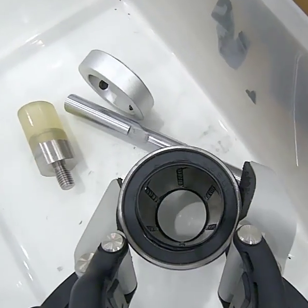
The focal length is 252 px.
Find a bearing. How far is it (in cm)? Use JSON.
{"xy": [135, 222], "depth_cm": 10.2}
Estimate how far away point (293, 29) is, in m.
0.089
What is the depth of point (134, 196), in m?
0.106
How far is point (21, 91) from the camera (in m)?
0.186
